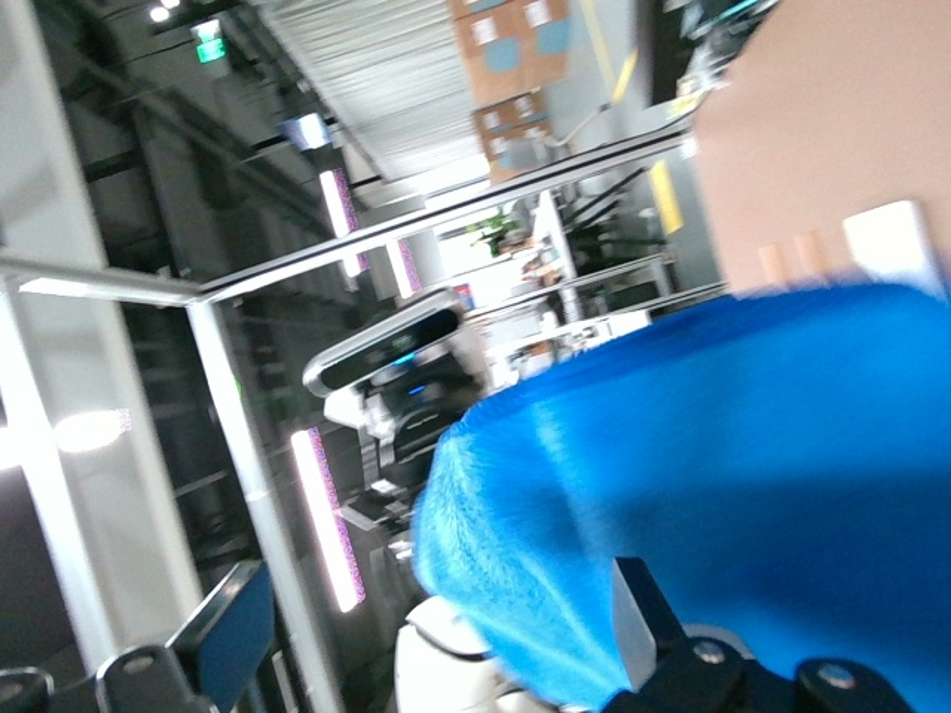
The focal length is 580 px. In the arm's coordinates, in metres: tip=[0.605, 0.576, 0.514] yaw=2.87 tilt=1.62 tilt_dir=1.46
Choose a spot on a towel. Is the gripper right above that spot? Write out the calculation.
Towel: pixel (771, 447)
Where the gripper would land: (602, 527)
Error right in the image ≈ -0.012 m, after correcting for the viewing angle (in raw pixels, the point is right of the landing spot)
Error up in the image ≈ 0.002 m
Image right, in the arm's axes = (cos(yaw), sin(yaw)) = (cos(2.87), sin(2.87)) = (-0.963, 0.268)
Image up, in the arm's axes = (-sin(yaw), cos(yaw)) = (-0.268, -0.963)
Move = error right * image right + error up * image up = -0.012 * (-0.963, 0.268) + 0.002 * (-0.268, -0.963) = (0.011, -0.005) m
Target = tip + move = (0.605, 0.576) + (0.011, -0.005) = (0.616, 0.571) m
Length of the move = sqrt(0.011^2 + (-0.005)^2) = 0.012 m
Lined up (within 0.02 m)? 0.012 < 0.02, so yes
